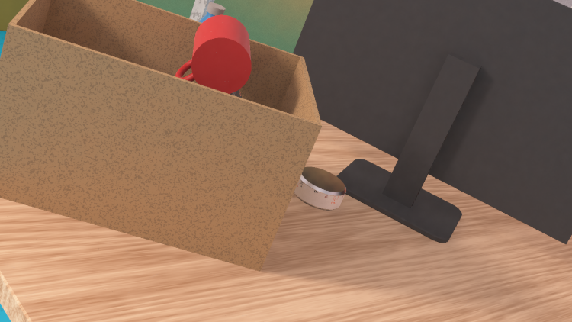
closer to camera (the spot at pixel x=542, y=123 vs the mug at x=220, y=55) = the mug at x=220, y=55
closer to camera (the monitor at x=462, y=92 vs the spot at pixel x=41, y=69) = the spot at pixel x=41, y=69
closer to camera (the spot at pixel x=439, y=201 vs the can at x=320, y=189) = the can at x=320, y=189
the spot at pixel x=429, y=276 depth estimate = 1.22 m
Euclidean distance the spot at pixel x=41, y=69 to the can at x=320, y=189 = 0.51 m
